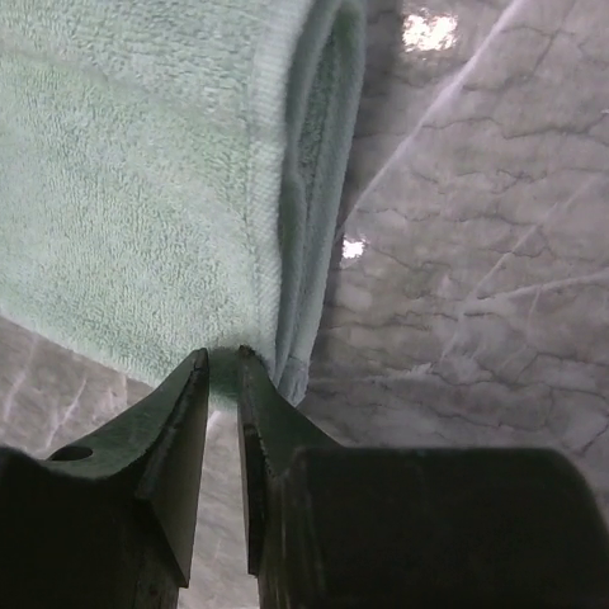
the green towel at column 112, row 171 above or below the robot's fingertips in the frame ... above
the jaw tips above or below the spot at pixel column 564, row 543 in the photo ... above
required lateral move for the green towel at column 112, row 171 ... left
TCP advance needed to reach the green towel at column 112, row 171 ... 4.7 centimeters
